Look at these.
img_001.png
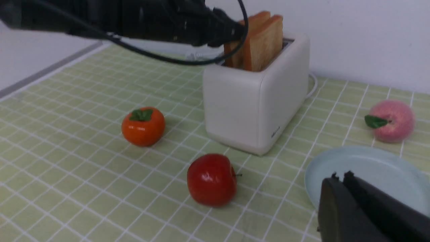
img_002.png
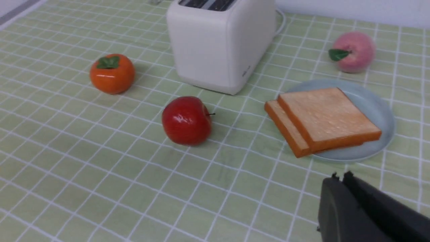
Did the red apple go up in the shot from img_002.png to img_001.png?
no
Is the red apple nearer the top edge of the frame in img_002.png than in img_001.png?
yes
